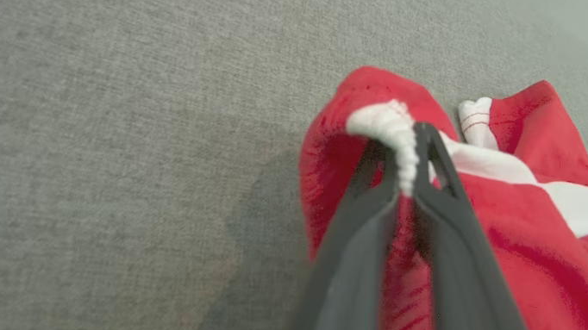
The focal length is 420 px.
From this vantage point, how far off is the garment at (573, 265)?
Approximately 4.9 inches.
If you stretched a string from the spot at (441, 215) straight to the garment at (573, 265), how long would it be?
My estimate is 3.4 inches.
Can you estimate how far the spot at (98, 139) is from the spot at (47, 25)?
roughly 1.5 inches
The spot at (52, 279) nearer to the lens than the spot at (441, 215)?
No
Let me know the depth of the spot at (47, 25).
Estimated at 5.4 inches.
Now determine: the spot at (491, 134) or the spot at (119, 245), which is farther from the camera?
the spot at (491, 134)
